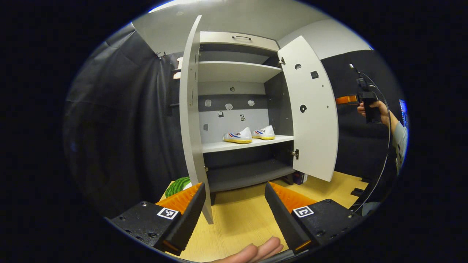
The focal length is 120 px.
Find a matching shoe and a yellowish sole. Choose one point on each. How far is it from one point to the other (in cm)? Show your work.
Matching shoe: pixel (241, 137), depth ≈ 49.0 cm
Yellowish sole: pixel (226, 140), depth ≈ 58.0 cm
Gap in the image plane ≈ 7.0 cm
Depth gap = 58.0 − 49.0 = 9.0 cm
Straight-line distance = √(gap in the image plane² + depth gap²) = √(7.0² + 9.0²) = 11.4 cm
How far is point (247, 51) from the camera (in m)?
0.55
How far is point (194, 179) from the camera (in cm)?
18.9
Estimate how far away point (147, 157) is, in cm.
60.2
